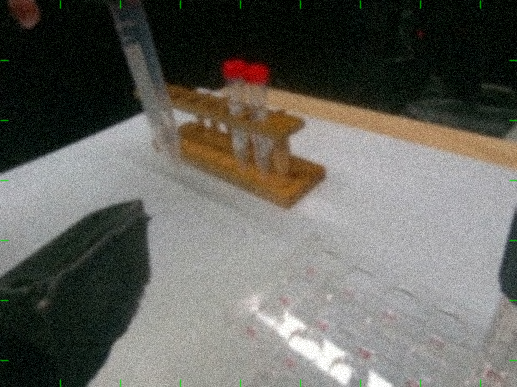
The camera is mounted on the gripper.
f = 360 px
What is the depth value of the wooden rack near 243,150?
The camera is 0.385m from the wooden rack near 243,150.
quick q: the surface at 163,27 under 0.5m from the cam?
Nope.
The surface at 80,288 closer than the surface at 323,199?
Yep.
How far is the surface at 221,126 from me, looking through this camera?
That's 0.518m.
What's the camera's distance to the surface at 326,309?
About 0.181m.
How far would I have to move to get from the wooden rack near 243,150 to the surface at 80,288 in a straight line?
About 0.328m apart.
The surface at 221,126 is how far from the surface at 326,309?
Somewhere around 0.379m.
